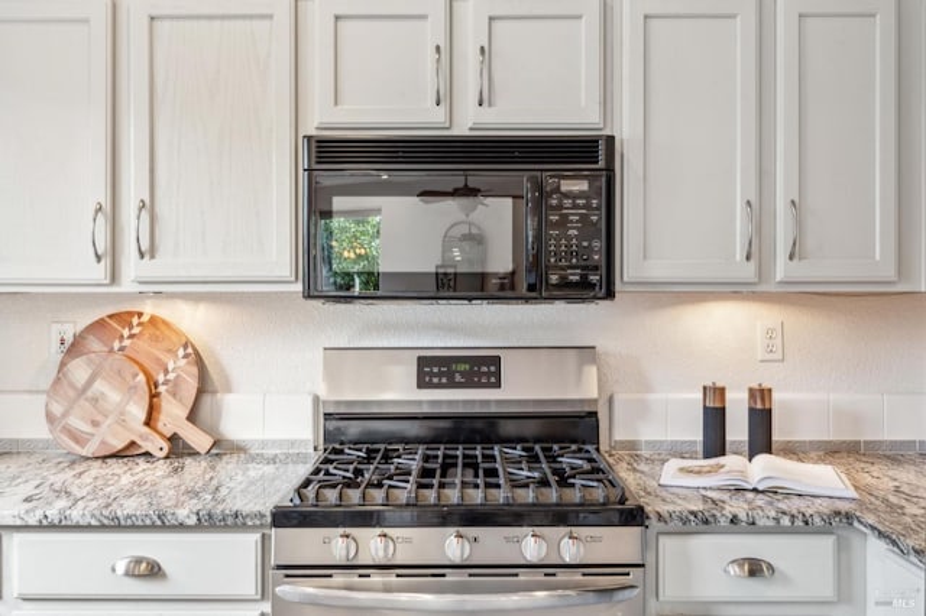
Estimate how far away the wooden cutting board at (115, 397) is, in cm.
175.0
